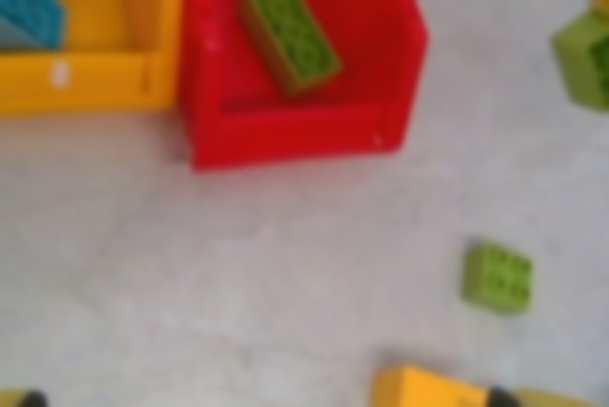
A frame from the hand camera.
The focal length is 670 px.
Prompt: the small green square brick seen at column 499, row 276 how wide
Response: 37 millimeters.

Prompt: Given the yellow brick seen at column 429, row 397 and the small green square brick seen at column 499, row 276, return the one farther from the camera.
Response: The small green square brick.

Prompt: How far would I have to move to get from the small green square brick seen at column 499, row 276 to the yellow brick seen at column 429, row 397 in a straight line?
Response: 88 millimeters.

